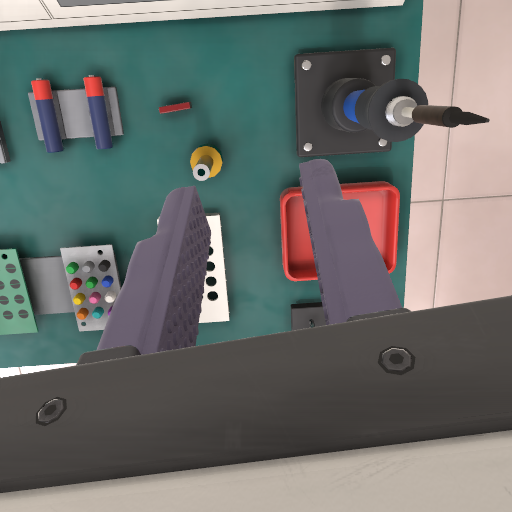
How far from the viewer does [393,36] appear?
279mm

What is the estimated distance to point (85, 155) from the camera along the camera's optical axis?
0.30m

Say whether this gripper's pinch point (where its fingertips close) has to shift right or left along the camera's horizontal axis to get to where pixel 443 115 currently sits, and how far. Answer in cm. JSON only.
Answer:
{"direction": "right", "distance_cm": 6.2}

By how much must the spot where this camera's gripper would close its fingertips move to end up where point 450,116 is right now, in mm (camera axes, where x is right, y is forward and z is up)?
(63, -12, 25)

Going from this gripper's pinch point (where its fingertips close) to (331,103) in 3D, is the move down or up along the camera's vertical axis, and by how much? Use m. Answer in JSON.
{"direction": "up", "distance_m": 0.070}

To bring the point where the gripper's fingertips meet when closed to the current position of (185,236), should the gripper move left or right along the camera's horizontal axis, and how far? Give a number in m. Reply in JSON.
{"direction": "left", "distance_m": 0.019}

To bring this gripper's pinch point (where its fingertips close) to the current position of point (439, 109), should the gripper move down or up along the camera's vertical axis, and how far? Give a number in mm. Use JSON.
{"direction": "up", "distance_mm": 29}

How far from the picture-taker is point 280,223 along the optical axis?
320 mm

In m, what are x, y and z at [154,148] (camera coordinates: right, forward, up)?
(-0.069, 0.299, 0.073)

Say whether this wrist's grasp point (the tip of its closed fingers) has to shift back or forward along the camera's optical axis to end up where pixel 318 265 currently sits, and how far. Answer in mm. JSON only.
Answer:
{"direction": "back", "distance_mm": 52}

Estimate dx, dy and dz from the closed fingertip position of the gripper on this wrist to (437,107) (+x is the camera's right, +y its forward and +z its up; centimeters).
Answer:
(6.3, -0.3, 3.1)

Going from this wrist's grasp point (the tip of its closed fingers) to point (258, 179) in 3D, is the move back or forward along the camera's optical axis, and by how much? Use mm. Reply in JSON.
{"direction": "forward", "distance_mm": 157}

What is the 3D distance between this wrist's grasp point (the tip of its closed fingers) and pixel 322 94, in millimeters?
162

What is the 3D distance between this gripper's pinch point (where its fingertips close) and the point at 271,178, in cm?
16.1

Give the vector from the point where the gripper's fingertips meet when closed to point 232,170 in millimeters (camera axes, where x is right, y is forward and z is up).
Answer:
(-15, 154, 40)

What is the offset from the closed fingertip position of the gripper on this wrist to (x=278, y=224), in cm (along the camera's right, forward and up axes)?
(1.7, 16.9, 0.3)

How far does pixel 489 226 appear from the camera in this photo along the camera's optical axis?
1.18m

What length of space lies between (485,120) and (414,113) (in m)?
0.04
